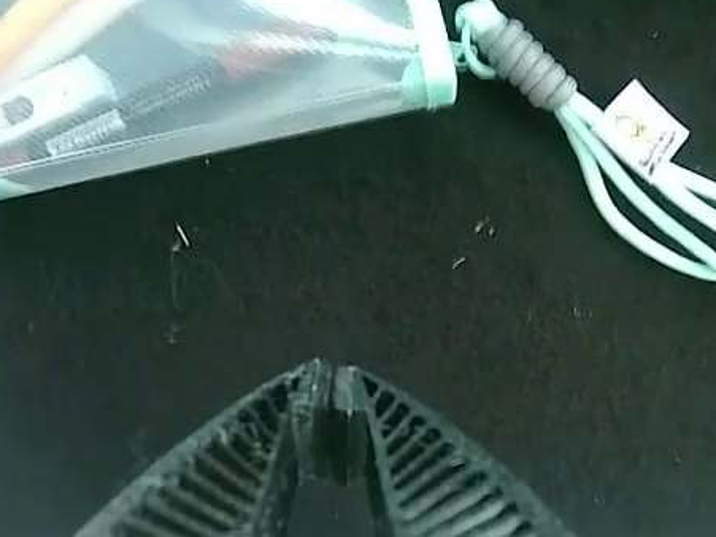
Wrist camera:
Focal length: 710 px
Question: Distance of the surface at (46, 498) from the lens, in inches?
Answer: about 10.4 in

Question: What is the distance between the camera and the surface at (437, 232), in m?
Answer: about 0.271 m

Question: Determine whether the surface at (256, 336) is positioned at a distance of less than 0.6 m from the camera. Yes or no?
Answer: yes

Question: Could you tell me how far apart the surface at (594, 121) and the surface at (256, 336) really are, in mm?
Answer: about 147 mm

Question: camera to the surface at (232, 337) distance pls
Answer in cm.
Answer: about 26.9 cm

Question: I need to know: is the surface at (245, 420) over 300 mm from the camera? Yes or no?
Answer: no

